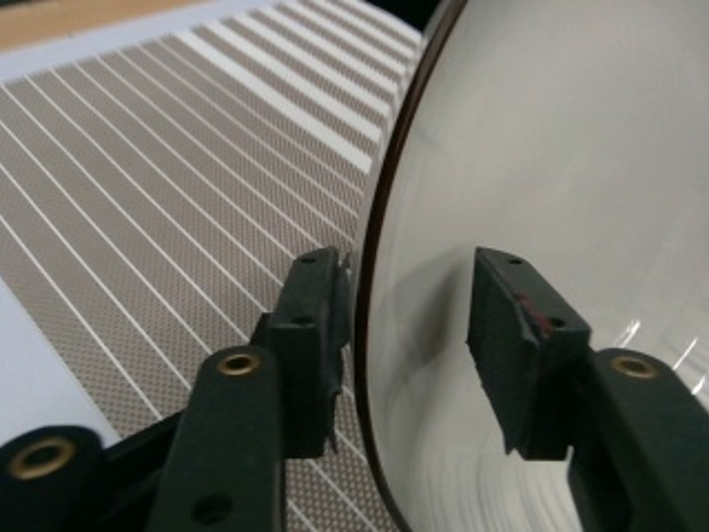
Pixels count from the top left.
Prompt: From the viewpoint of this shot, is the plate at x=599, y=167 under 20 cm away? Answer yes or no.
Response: Yes

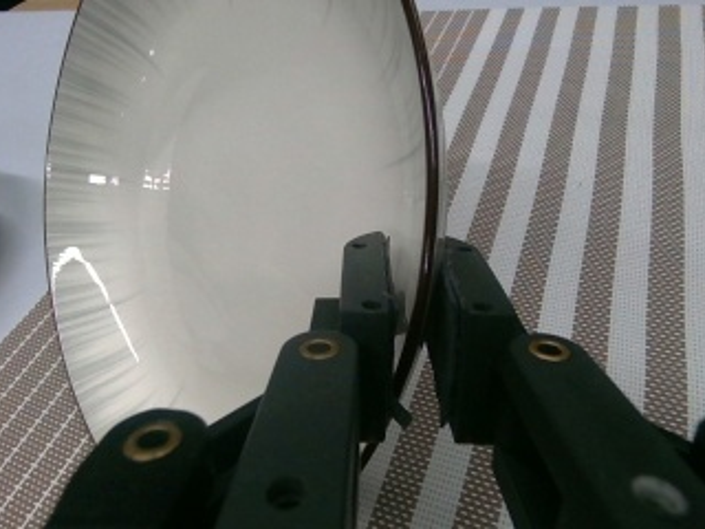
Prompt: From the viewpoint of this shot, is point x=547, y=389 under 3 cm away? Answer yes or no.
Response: No

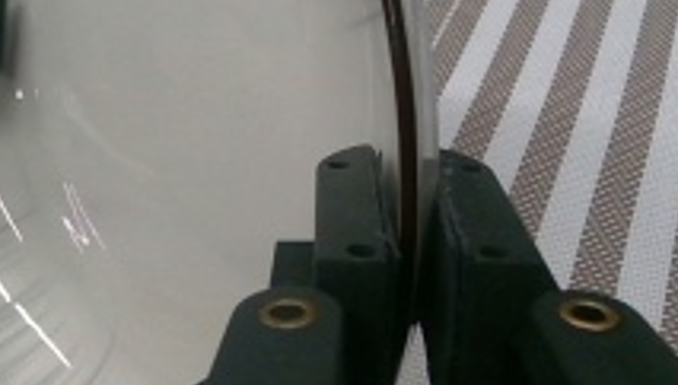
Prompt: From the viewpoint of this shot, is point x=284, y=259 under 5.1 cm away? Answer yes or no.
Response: No

